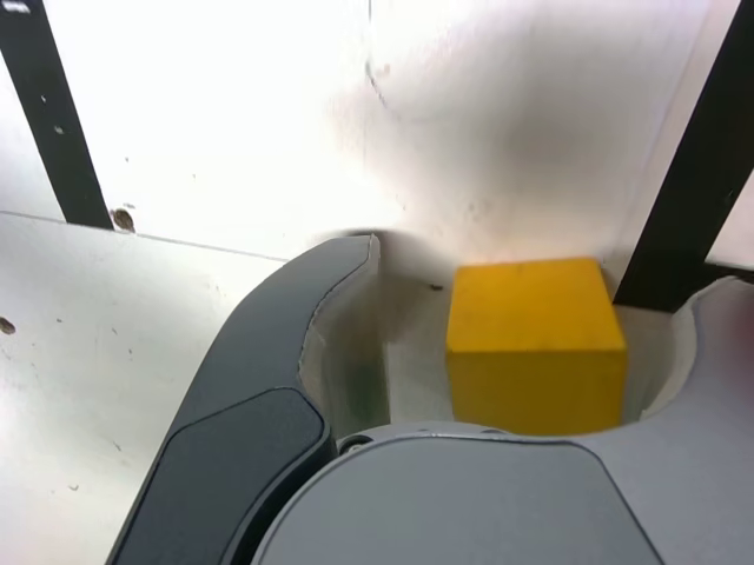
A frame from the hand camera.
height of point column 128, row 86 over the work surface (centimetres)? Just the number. 0.0
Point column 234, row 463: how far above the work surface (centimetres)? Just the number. 8.9
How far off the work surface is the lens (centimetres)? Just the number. 12.4
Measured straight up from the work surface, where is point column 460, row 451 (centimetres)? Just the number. 8.4
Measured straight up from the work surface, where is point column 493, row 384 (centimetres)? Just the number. 4.0
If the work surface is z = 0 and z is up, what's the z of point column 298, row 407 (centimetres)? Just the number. 7.8
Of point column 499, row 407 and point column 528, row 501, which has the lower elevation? point column 499, row 407
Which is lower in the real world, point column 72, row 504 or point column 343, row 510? point column 72, row 504
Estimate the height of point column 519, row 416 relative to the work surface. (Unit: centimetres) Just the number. 4.1
